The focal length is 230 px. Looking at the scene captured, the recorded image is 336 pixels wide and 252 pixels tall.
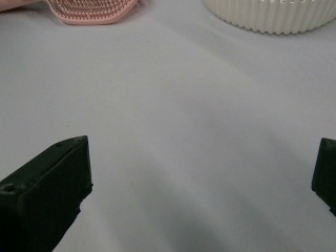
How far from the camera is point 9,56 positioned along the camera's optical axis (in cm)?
26.4

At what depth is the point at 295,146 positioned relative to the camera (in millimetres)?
144

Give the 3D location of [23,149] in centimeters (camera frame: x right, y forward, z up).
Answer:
(-11.2, 18.2, -1.8)

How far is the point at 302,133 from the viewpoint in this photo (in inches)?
5.82

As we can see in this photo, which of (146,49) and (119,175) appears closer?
(119,175)

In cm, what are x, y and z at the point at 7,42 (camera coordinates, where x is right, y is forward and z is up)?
(-19.6, 28.5, 10.2)

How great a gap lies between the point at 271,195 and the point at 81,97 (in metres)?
0.169

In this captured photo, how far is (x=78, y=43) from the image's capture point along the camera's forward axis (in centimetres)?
25.7

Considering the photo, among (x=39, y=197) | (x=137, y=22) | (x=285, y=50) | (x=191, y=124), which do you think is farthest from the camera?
(x=137, y=22)

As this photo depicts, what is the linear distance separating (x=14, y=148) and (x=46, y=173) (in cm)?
14.6

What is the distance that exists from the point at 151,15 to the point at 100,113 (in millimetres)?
142

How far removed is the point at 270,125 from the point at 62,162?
0.438ft

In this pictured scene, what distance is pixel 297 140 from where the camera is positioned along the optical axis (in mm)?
146

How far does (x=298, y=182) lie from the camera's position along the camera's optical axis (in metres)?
0.131

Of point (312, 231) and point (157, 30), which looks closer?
point (312, 231)

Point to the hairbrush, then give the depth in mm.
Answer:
(89, 10), 276 mm

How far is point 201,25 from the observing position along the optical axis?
0.776 feet

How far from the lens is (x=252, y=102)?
0.557 ft
